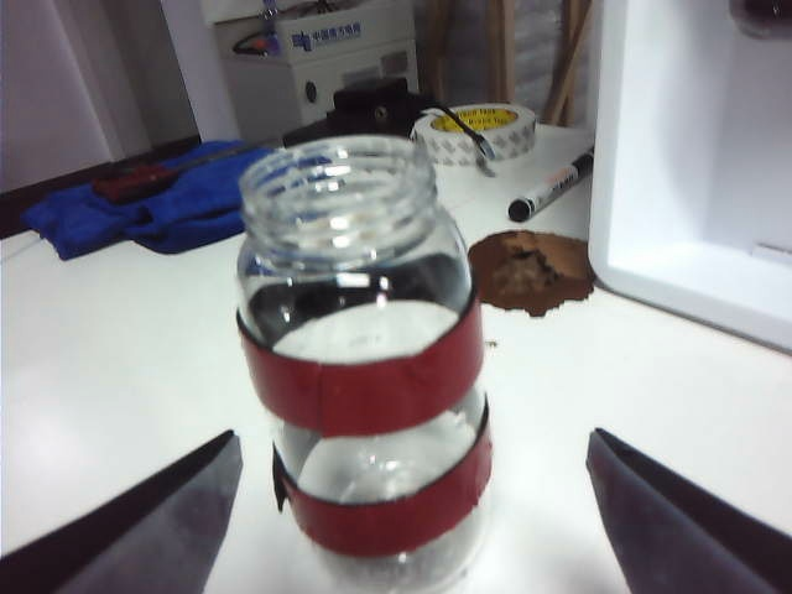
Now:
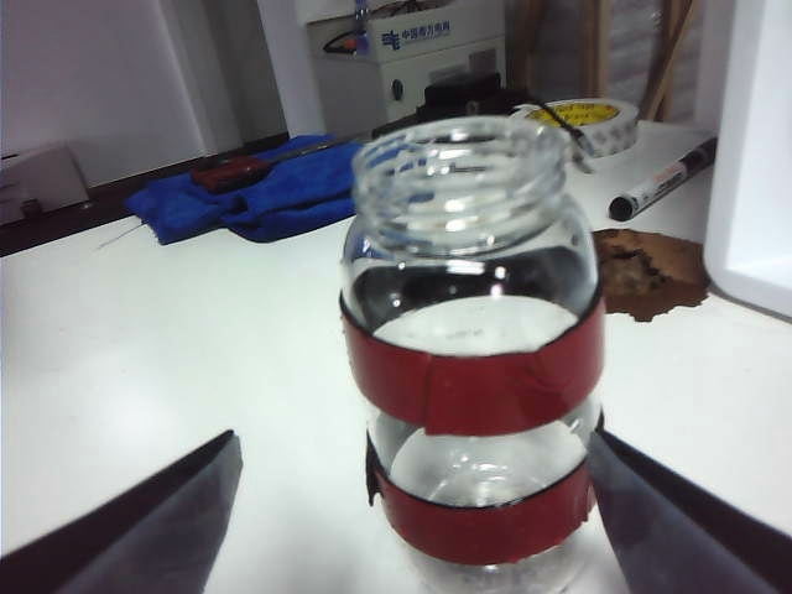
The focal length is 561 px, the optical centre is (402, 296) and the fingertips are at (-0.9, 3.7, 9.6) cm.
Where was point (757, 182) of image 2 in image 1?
[627, 185]
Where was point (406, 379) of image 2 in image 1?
[301, 389]
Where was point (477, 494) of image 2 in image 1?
[386, 491]
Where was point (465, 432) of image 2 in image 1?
[359, 433]
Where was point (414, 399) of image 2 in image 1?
[309, 407]
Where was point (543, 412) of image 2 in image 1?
[428, 408]
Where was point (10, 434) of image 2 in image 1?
out of view
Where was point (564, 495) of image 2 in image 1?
[458, 481]
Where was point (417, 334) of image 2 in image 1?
[309, 345]
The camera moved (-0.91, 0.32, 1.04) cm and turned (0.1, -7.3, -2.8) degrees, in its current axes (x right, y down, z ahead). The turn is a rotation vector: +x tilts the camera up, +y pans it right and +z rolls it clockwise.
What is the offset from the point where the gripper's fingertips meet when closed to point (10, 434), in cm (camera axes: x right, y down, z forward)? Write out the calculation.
Same point in image 1: out of view, so can't triangulate
Depth ≈ 26.5 cm
Right of the camera = (x − centre x) × depth / focal length = (10 − 402) × 26.5 / 561 = -18.5 cm
Down from the camera = (y − centre y) × depth / focal length = (434 − 296) × 26.5 / 561 = 6.5 cm
Offset = (right, down, depth) − fingertips = (-18.5, 6.5, 26.5) − (-0.9, 3.7, 9.6) = (-17.6, 2.8, 16.9) cm
Would closing now pinch that exact spot? no
